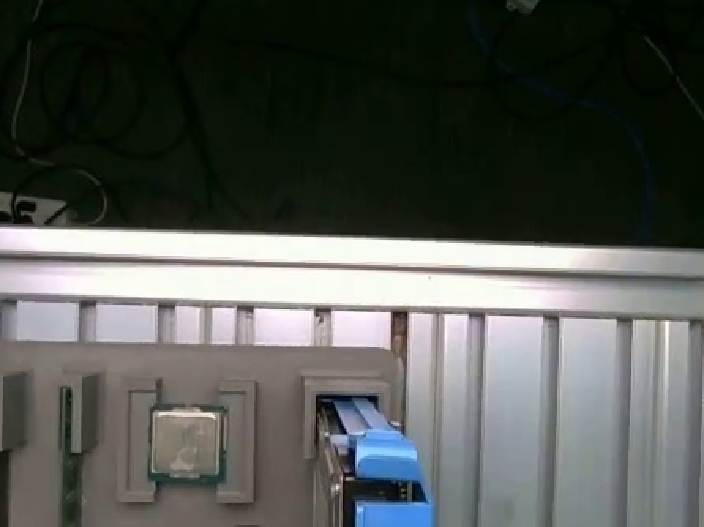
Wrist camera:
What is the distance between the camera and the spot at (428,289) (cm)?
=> roughly 32.3 centimeters
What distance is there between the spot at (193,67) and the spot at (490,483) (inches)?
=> roughly 40.6 inches
